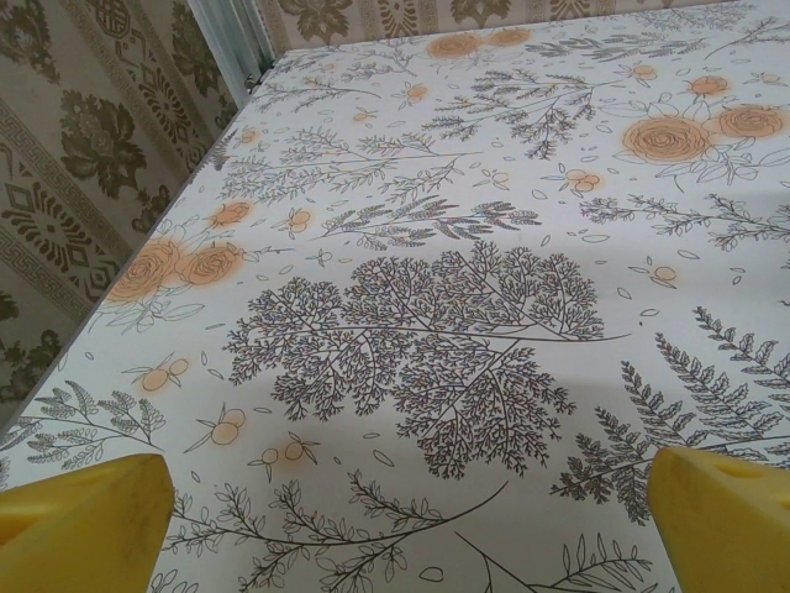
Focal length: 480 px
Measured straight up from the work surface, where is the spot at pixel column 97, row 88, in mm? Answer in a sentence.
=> Relative to the work surface, the height of the spot at pixel column 97, row 88 is 45 mm.
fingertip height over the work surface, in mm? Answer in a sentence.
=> To bring its tips level with the work surface, the hand must descend 65 mm.
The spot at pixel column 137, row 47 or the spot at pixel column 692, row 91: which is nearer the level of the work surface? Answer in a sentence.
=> Of the spot at pixel column 137, row 47 and the spot at pixel column 692, row 91, the spot at pixel column 692, row 91 is lower.
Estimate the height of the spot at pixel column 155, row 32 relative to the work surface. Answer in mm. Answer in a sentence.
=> The spot at pixel column 155, row 32 is 46 mm above the work surface.
